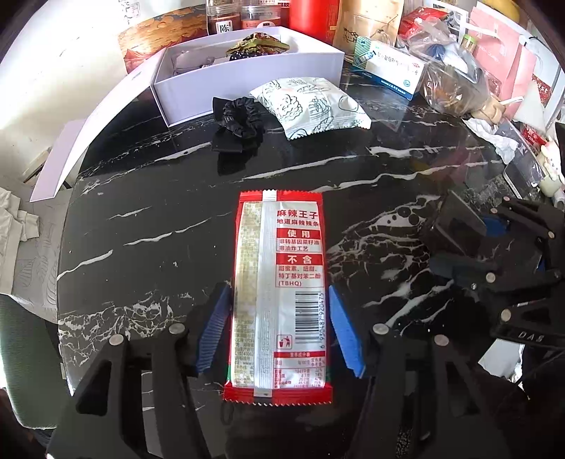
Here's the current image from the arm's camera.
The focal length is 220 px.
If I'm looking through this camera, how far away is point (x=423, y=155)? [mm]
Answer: 194 mm.
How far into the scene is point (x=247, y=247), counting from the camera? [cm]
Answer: Roughly 13.0 cm.
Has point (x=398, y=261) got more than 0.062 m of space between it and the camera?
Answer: Yes.
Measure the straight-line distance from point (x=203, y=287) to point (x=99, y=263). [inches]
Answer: ~4.0 in
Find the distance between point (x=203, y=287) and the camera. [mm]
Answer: I'd estimate 129 mm.
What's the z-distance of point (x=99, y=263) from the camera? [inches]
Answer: Close to 5.2 in.
